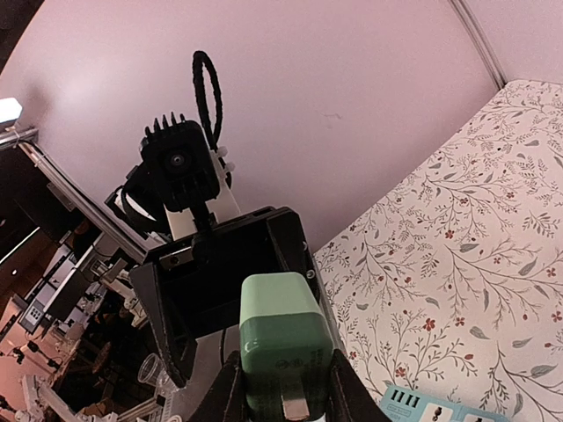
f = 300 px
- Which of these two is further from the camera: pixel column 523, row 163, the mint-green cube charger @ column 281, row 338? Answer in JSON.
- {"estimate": "pixel column 523, row 163"}
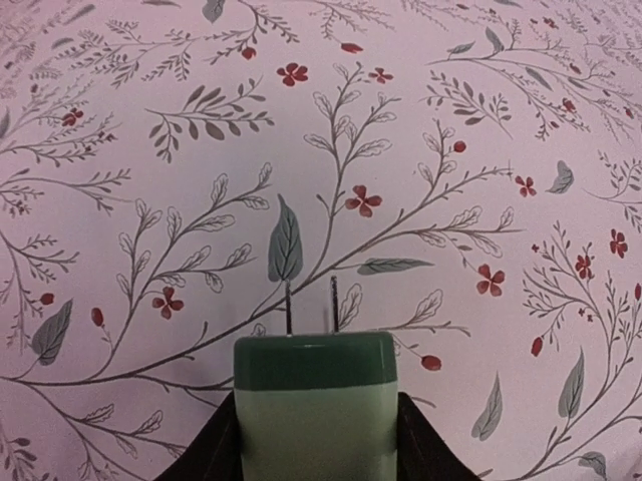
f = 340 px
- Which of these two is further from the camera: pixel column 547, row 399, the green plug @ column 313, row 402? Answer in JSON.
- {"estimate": "pixel column 547, row 399"}
